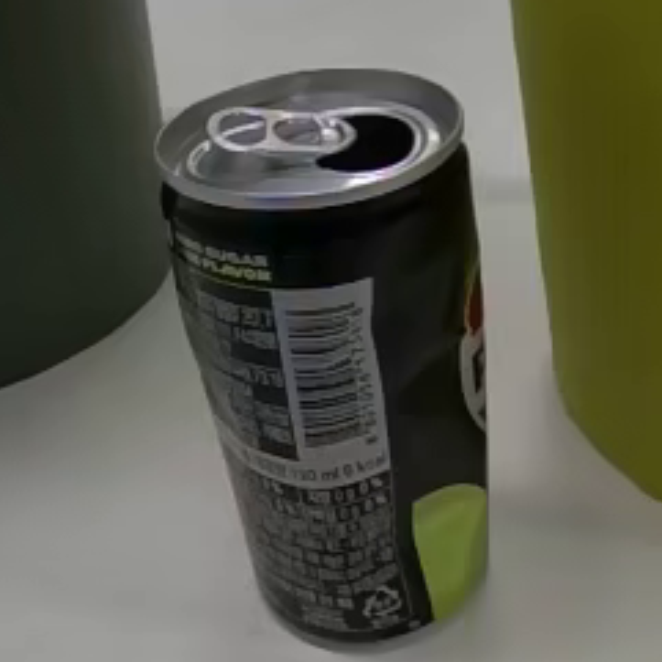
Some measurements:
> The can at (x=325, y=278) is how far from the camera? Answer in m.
0.168
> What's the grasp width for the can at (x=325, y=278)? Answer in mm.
51
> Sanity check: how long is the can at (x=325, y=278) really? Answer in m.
0.111
